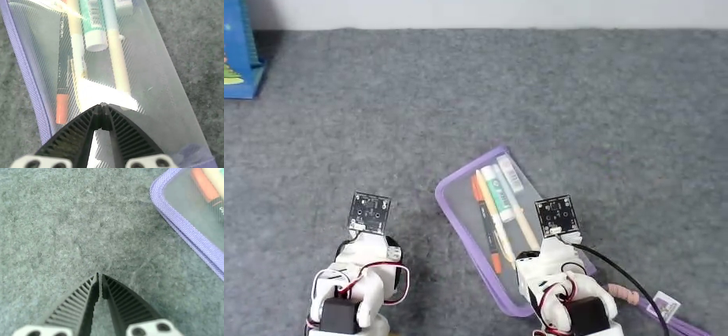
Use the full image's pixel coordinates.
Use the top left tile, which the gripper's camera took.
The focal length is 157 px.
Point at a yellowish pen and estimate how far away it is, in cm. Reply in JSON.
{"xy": [77, 52], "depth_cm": 15.5}
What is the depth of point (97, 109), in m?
0.12
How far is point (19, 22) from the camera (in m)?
0.16
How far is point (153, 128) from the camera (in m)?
0.14
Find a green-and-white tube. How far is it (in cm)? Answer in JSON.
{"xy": [92, 24], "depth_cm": 15.8}
